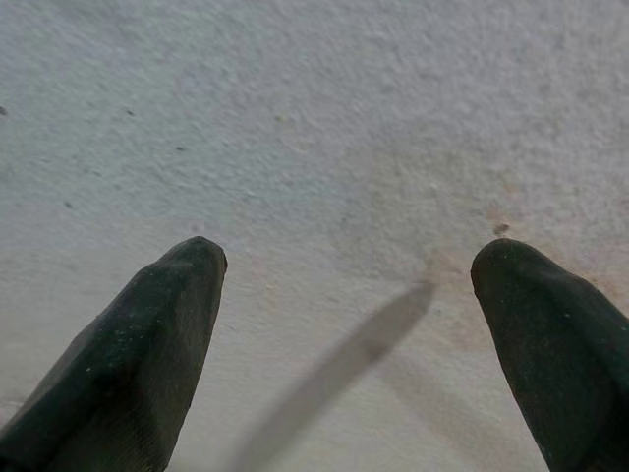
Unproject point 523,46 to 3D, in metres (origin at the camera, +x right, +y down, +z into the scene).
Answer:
(0.042, -0.036, 0.079)

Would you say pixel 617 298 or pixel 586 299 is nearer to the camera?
pixel 586 299

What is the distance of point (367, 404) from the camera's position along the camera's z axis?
17.6cm

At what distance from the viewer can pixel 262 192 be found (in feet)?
0.361

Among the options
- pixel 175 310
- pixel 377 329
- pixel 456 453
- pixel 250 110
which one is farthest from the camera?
pixel 456 453

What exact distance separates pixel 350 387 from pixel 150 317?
124 millimetres

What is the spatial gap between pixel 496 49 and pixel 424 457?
0.632ft

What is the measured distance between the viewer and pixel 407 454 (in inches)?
7.91

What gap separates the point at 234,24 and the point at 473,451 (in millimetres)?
201

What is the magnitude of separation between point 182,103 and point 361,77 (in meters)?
0.044

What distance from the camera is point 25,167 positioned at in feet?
0.392

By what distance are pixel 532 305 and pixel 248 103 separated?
75 mm

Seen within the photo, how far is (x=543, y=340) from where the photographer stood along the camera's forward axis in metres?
0.072

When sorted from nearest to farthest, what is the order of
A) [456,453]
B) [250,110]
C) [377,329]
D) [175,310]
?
[175,310] < [250,110] < [377,329] < [456,453]

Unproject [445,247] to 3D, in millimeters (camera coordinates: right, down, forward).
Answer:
(37, 4, 110)

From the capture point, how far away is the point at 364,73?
0.281ft

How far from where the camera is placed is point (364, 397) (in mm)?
173

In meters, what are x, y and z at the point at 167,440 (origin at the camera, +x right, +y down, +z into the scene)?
(-0.026, 0.037, 0.070)

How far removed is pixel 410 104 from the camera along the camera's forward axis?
0.089 metres

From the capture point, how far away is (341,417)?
0.613 ft

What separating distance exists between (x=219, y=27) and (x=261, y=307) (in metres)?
0.092

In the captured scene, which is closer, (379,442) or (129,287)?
(129,287)

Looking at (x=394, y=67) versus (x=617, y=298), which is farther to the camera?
(x=617, y=298)
